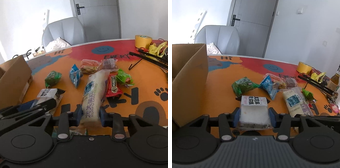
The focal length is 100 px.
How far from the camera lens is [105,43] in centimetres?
44.8

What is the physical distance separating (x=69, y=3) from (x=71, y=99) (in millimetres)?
1919

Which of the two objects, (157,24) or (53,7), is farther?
(53,7)

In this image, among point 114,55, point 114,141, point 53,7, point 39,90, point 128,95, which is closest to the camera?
point 114,141

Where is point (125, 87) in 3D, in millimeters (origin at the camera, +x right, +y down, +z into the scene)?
(96, 9, 210)

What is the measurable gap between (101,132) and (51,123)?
0.098 meters

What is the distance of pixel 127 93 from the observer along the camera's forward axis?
0.198 metres

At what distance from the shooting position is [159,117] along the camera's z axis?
0.134 metres

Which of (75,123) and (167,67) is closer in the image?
(75,123)

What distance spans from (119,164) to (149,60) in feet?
1.056

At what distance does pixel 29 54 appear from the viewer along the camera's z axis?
1.707 m

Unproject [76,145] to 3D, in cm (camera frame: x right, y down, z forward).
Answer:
(-0.5, 3.6, 4.9)

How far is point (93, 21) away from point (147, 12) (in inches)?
45.62

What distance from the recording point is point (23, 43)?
180.0cm

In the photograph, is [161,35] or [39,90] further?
[161,35]

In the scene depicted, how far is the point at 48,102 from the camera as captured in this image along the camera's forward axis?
154 millimetres

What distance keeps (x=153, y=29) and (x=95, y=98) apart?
39.61 inches

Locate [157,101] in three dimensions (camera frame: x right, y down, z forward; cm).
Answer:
(15.7, 3.7, 16.1)

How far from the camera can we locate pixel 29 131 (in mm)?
56

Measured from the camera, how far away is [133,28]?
1079 millimetres

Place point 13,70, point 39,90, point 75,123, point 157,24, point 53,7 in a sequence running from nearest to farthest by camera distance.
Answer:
point 75,123
point 13,70
point 39,90
point 157,24
point 53,7

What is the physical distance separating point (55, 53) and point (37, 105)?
1.304ft

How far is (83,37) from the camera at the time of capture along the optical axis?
88.2cm
